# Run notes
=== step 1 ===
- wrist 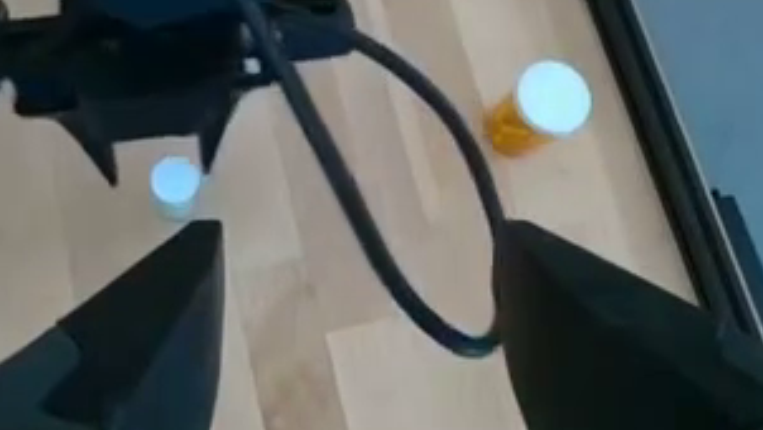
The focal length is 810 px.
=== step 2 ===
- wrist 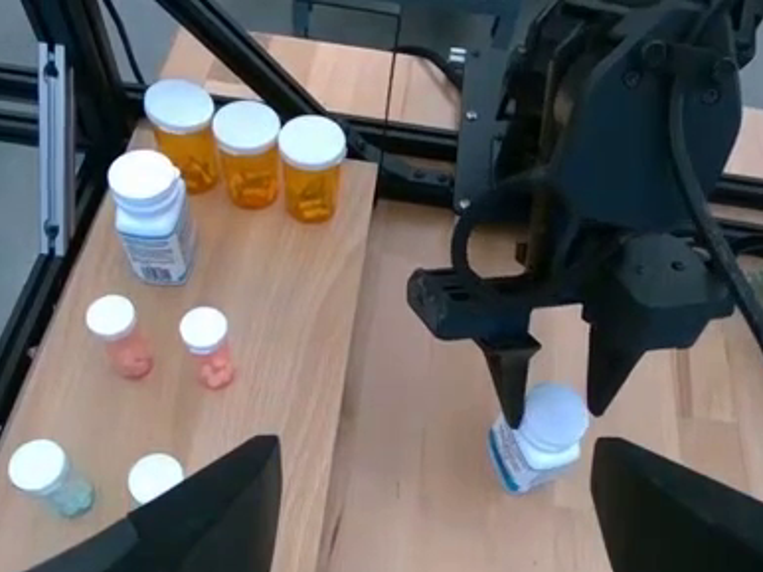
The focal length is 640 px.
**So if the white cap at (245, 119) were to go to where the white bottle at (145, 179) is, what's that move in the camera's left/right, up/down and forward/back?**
Left by 4.8 centimetres, down by 5.5 centimetres, back by 5.7 centimetres.

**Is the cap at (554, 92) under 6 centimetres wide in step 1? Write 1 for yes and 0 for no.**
1

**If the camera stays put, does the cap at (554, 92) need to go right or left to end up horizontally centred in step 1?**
Left.

